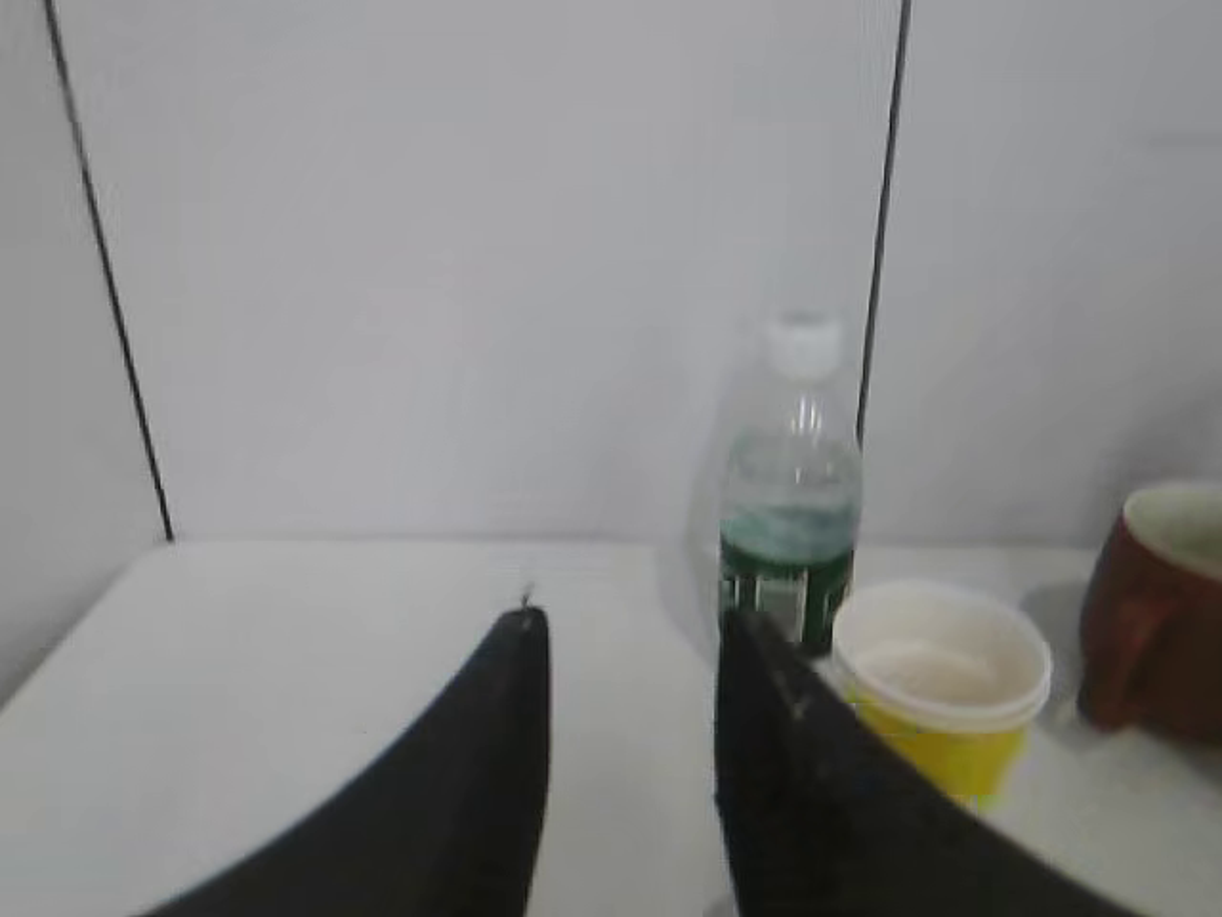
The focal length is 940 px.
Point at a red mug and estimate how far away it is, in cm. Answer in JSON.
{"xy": [1152, 612], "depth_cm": 36.7}
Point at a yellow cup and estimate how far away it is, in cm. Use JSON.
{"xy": [944, 669], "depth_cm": 35.4}
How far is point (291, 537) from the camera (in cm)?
54.4
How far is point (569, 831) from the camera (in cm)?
35.1
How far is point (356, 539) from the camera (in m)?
0.539
